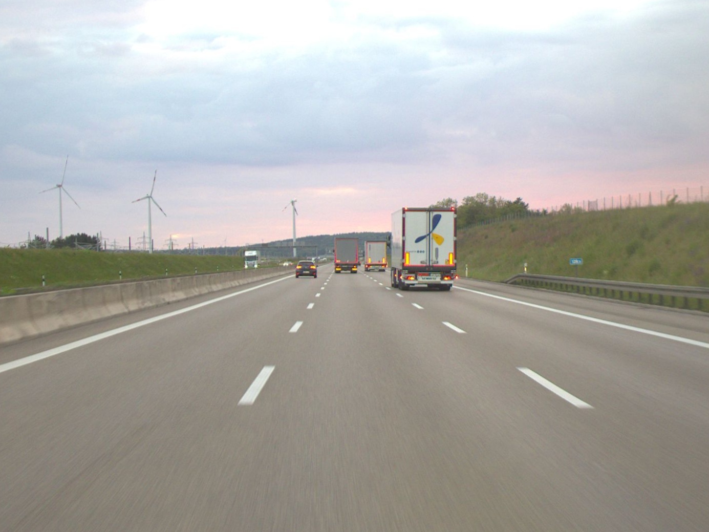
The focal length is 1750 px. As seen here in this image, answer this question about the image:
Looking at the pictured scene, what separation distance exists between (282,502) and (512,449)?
3599mm

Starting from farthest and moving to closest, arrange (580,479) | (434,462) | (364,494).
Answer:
(434,462), (580,479), (364,494)

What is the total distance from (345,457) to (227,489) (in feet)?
6.55

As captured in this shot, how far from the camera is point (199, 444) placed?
1431 cm

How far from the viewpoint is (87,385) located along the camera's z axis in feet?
67.9

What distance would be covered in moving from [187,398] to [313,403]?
4.92 ft

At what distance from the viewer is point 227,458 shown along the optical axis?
13257 millimetres

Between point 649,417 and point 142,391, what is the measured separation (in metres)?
5.93

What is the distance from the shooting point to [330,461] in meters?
13.3

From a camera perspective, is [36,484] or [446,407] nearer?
[36,484]

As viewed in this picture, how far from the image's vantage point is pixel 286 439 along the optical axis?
14739 mm

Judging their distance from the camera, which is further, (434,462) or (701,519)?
(434,462)

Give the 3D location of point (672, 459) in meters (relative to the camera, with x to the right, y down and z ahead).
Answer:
(2.43, 1.46, 13.40)

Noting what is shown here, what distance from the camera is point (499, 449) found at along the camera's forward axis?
552 inches

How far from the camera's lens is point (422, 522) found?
10.1m

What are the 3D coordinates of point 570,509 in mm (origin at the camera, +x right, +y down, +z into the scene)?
(1315, 1470, 10680)

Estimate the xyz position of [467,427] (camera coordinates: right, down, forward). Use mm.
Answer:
(1030, 1454, 15946)

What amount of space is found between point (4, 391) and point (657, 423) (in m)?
7.58

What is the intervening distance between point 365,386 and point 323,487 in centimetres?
902

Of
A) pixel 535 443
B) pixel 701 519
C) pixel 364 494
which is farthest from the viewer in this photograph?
pixel 535 443

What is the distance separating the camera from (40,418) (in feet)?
54.7

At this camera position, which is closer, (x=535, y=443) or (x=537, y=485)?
(x=537, y=485)

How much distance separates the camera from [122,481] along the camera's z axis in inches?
468
